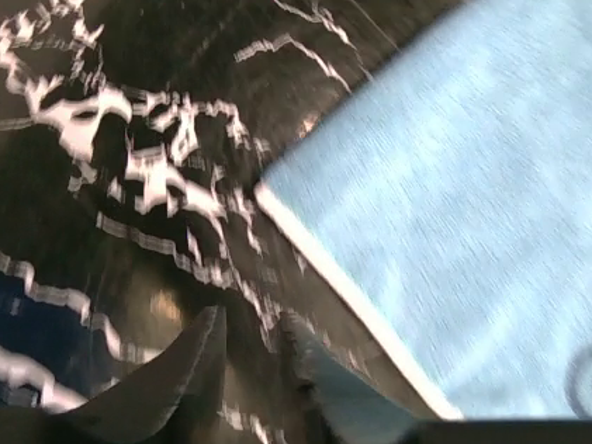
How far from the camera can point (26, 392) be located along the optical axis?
0.211 metres

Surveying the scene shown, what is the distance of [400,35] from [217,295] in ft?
0.396

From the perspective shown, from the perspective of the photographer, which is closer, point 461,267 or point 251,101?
point 251,101

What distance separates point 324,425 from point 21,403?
187mm

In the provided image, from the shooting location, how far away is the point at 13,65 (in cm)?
19.1

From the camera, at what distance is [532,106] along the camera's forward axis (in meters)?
0.219

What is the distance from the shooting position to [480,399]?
240 mm

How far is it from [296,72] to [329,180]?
0.137ft

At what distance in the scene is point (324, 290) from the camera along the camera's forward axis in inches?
8.76

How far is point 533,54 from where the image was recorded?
0.711 feet

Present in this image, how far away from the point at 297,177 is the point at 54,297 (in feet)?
0.346

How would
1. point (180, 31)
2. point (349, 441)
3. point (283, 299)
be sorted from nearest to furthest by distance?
point (349, 441) < point (180, 31) < point (283, 299)

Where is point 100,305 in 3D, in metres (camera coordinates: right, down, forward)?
(-0.077, 0.033, 0.210)

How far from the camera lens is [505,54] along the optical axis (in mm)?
215

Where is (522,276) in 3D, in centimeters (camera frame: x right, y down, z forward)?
(9.3, 2.3, 23.1)

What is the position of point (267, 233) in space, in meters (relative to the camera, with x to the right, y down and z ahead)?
(-0.011, 0.005, 0.215)

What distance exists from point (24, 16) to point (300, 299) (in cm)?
14.6

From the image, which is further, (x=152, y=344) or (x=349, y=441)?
(x=152, y=344)

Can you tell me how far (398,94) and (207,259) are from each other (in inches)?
3.77

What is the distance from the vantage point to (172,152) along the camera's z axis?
0.204m

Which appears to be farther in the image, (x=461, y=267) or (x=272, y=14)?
(x=461, y=267)

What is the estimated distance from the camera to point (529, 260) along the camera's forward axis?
0.230 meters

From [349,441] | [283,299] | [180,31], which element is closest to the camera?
[349,441]
